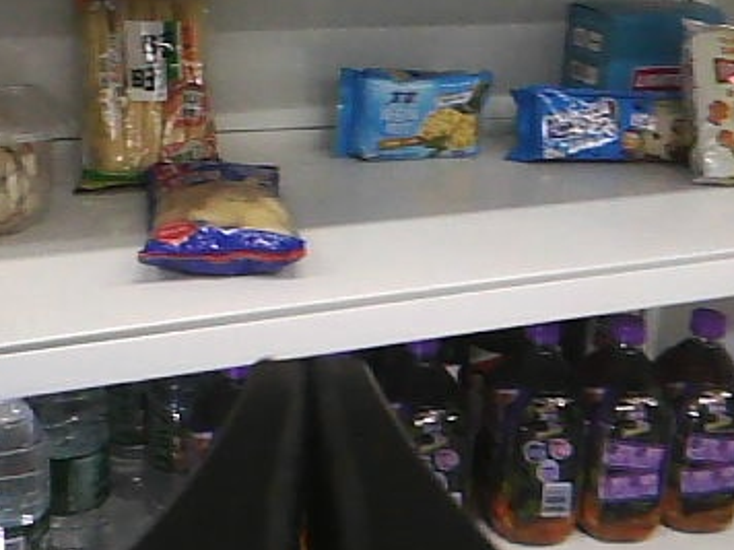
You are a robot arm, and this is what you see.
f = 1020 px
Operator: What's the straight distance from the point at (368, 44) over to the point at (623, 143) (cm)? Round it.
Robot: 28 cm
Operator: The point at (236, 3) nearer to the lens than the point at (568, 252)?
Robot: no
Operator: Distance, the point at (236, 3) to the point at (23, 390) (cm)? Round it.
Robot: 48 cm
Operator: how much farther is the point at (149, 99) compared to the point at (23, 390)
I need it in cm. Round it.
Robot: 26 cm
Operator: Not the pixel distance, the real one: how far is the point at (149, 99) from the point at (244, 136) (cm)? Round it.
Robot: 15 cm
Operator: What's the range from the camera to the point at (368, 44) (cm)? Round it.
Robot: 104 cm
